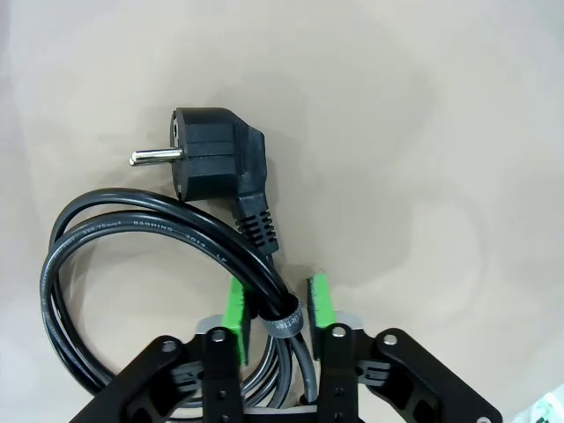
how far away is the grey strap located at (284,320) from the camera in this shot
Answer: The camera is 129 mm from the grey strap located at (284,320).
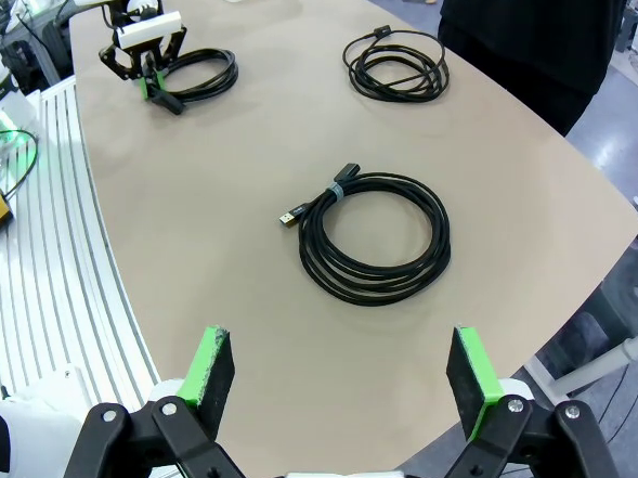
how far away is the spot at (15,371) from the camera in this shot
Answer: The camera is 449 mm from the spot at (15,371).
